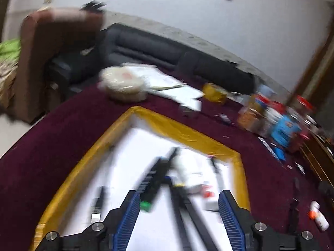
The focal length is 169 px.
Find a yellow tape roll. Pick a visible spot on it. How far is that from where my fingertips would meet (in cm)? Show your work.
Where the fingertips would meet: pixel (178, 194), depth ≈ 13.1 cm
Yellow tape roll: pixel (214, 92), depth ≈ 63.4 cm
Forward = object depth - fingertip depth = 63.4 - 13.1 = 50.3 cm
Right of the fingertips ≈ 14.3 cm
Down from the fingertips ≈ -26.5 cm
Total distance = sqrt(forward^2 + right^2 + down^2) = sqrt(50.3^2 + 14.3^2 + (-26.5)^2) = 58.6 cm
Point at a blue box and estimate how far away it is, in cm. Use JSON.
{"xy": [283, 126], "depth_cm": 55.6}
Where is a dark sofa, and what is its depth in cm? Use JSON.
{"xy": [159, 50], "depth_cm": 132.7}
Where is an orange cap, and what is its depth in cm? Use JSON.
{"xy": [312, 215], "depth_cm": 34.3}
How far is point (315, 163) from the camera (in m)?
0.986
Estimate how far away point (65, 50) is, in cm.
96.1
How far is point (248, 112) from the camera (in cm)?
54.5
